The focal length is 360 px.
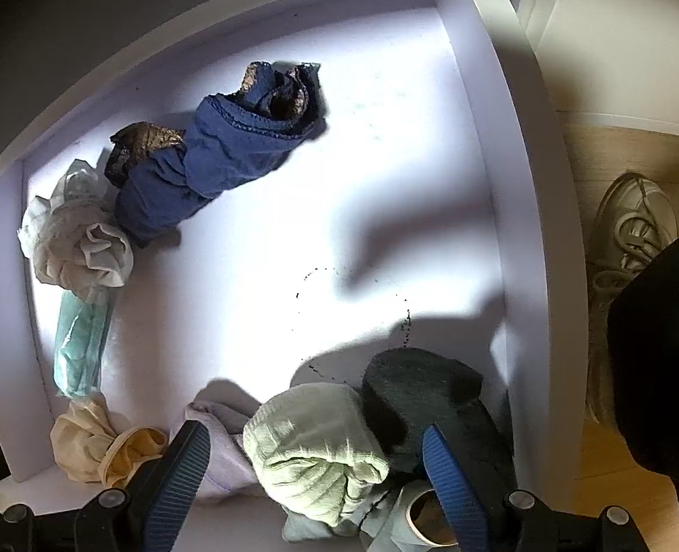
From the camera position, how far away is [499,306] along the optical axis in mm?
177

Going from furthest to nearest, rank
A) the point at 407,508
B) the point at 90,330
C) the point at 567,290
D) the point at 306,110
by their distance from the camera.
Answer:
the point at 90,330 > the point at 306,110 > the point at 407,508 > the point at 567,290

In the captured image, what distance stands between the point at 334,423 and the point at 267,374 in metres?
0.07

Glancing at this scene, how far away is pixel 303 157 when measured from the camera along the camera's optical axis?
0.20 meters

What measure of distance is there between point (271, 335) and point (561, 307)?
15.6 centimetres

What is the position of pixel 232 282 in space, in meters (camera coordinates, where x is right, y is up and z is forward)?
(-0.065, -0.003, 0.213)

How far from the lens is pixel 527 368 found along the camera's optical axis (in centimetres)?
13.6

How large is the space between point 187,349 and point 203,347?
1.3 centimetres

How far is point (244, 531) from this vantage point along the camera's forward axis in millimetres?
185

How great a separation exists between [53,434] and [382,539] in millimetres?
298

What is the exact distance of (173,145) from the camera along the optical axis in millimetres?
182

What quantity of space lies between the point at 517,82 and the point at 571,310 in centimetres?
7.7

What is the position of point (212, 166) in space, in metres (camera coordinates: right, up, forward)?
(-0.064, 0.059, 0.176)

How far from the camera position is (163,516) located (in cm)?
6.5

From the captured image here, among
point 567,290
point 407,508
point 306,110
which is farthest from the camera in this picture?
point 306,110

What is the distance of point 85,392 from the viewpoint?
23.3 cm

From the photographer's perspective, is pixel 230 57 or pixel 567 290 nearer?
pixel 567 290

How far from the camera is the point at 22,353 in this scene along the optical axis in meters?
0.24

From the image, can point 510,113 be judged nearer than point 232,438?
Yes

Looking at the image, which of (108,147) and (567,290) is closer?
(567,290)

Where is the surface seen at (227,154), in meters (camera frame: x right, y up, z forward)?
(-0.055, 0.063, 0.172)

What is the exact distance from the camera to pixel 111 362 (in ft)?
0.79

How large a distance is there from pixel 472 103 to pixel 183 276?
200 millimetres
